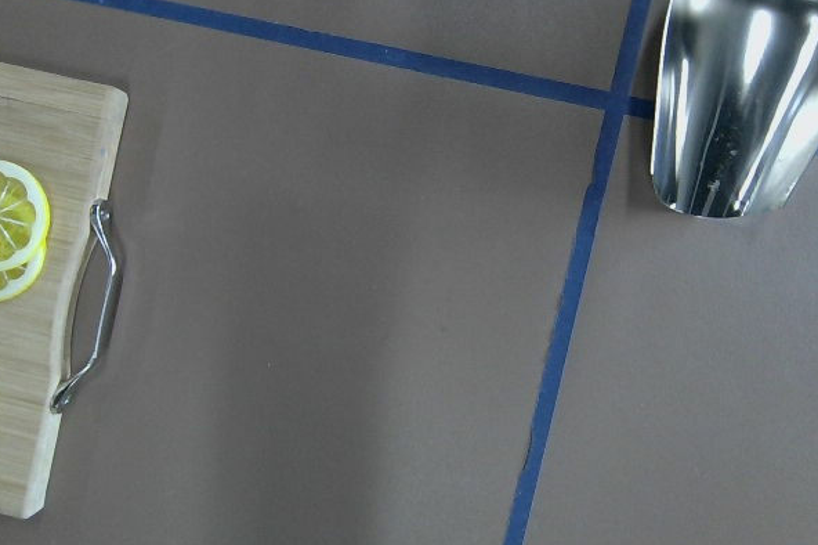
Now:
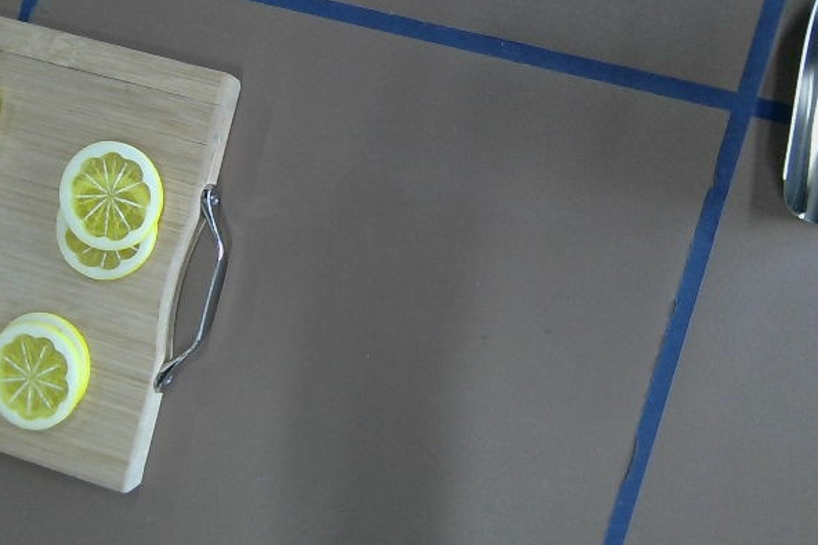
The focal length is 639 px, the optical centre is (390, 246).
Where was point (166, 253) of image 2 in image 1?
[56, 272]
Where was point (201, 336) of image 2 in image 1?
[97, 354]
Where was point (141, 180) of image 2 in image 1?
[26, 198]
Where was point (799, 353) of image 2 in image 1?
[679, 337]
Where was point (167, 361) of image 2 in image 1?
[64, 381]
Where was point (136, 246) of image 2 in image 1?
[23, 266]
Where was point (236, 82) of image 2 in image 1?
[123, 95]
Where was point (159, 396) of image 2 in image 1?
[57, 417]
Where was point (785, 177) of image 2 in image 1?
[653, 171]
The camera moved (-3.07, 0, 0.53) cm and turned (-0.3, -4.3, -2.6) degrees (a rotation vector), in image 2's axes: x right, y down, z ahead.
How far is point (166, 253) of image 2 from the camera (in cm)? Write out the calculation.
Match in image 1: (56, 272)
Lens distortion: small
Without the rotation = (56, 272) rotated by (0.3, 4.3, 2.6) degrees = (114, 254)
Shift in x = 114 - 166 = -52 px
Pixels from centre = 114 - 390 = -276 px
Depth = (focal length * move right - pixels from centre * move ahead) / shift = (639 * (-3.07) - (-276) * 0.53) / (-52) = (-1961.73 - (-146.28)) / (-52) = -1815.45 / (-52) = 34.9 cm
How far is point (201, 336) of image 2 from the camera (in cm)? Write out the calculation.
Match in image 1: (97, 354)
Lens distortion: small
Without the rotation = (97, 354) rotated by (0.3, 4.3, 2.6) degrees = (149, 335)
Shift in x = 149 - 201 = -52 px
Pixels from centre = 149 - 390 = -241 px
Depth = (focal length * move right - pixels from centre * move ahead) / shift = (639 * (-3.07) - (-241) * 0.53) / (-52) = (-1961.73 - (-127.73)) / (-52) = -1834 / (-52) = 35.3 cm
